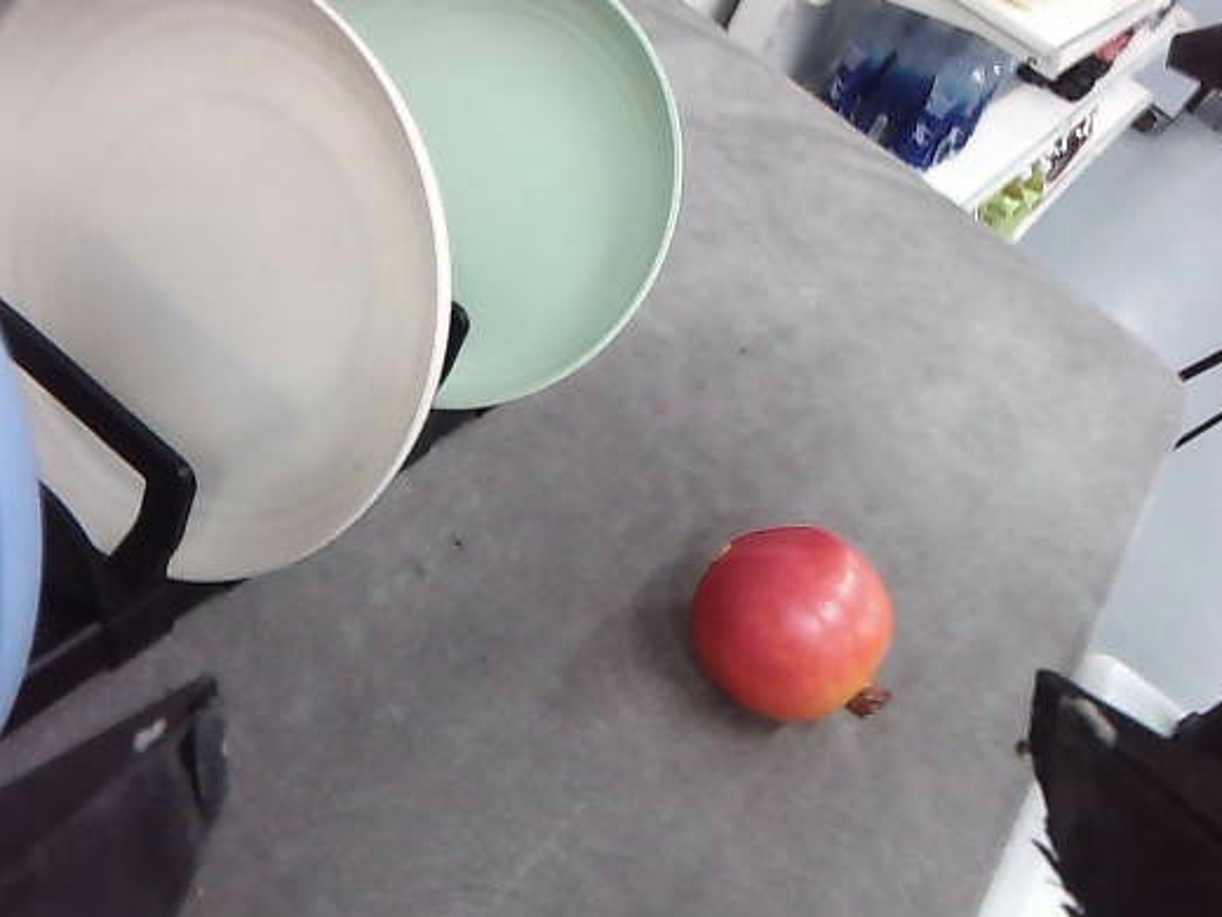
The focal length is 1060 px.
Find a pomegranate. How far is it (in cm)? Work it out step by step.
Pixel: (793, 624)
Edge pixels: (692, 624), (894, 624)
Size in pixels = 894 - 692 = 202 px
Actual size: about 8.3 cm
Distance = focal length * actual size / size in pixels = 1060 * 8.3 / 202 = 43.6 cm
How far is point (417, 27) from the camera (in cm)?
48.1
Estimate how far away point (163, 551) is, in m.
0.351
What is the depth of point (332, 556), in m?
0.421
